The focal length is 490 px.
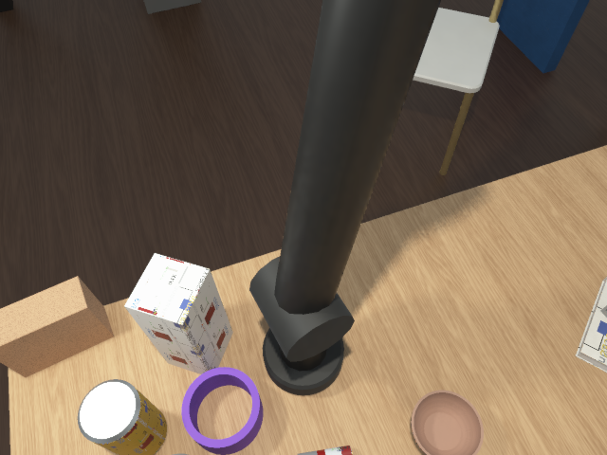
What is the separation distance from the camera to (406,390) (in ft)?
2.114

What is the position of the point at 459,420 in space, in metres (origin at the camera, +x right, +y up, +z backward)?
(0.196, -0.242, -0.616)

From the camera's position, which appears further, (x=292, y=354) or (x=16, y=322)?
(x=16, y=322)

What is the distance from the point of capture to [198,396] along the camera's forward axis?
0.622 meters

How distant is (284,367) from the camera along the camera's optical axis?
0.629 m

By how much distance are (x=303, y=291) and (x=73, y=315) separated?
328 millimetres

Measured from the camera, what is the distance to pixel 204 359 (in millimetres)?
599

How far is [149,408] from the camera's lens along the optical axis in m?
0.557

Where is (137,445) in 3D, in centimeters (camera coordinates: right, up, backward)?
(-18.6, -24.3, -54.8)

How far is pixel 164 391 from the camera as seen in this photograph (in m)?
0.649

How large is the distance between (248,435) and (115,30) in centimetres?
258.8

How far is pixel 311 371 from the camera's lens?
62.5 cm

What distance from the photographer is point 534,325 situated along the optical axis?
2.264 ft

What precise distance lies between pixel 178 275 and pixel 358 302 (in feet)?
0.940

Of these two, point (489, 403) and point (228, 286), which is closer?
point (489, 403)

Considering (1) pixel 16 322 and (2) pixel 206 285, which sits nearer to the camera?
(2) pixel 206 285

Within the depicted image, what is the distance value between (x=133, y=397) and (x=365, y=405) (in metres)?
0.288
